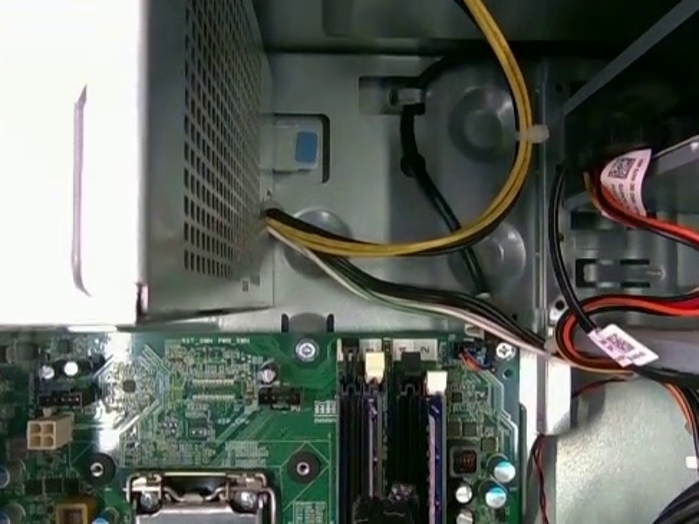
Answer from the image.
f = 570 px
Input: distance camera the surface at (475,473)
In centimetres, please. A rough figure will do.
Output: I'd say 20 cm.
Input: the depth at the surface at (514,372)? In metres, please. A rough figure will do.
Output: That's 0.21 m.
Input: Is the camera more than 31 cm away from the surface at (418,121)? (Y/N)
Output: N
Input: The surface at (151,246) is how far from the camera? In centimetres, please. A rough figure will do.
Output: Depth: 7 cm.
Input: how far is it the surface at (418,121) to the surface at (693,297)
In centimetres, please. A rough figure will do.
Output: Approximately 12 cm.
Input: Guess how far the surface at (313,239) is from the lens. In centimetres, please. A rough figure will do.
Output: Close to 19 cm.
